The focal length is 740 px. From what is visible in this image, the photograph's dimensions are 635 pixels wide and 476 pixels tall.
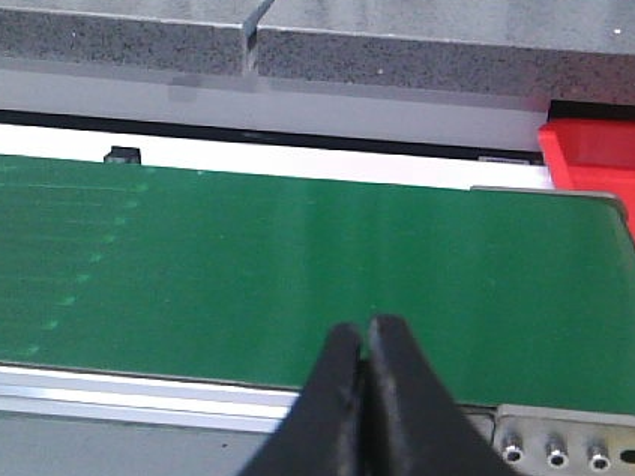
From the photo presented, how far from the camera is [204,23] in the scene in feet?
1.697

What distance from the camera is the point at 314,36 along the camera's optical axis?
0.511 m

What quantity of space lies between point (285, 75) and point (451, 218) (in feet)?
0.740

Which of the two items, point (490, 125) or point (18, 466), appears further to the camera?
point (490, 125)

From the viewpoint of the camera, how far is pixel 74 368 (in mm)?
267

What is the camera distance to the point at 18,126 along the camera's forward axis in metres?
0.590

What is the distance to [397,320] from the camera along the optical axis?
11.5 cm

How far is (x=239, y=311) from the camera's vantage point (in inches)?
11.55

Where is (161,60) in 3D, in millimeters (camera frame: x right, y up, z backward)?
(-113, 128, -535)

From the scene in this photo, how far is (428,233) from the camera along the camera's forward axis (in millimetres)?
341

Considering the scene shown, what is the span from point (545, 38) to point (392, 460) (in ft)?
1.602

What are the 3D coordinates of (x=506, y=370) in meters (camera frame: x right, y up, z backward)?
(0.068, -0.047, -0.268)

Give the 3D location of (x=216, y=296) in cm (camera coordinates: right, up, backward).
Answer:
(-4.0, -2.3, -30.1)

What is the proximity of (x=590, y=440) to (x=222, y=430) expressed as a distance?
126 mm

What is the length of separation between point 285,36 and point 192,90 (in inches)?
3.55

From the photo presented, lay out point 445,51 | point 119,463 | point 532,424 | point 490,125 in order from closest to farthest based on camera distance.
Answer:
point 532,424, point 119,463, point 445,51, point 490,125

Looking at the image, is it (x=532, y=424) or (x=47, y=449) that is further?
(x=47, y=449)

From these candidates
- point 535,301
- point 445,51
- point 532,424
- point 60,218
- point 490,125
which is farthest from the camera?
point 490,125

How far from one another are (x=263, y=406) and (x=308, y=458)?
0.188m

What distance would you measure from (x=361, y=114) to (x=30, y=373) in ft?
1.132

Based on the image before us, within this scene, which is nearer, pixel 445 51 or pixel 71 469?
pixel 71 469

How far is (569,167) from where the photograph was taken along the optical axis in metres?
0.544

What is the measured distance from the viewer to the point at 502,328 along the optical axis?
287 mm
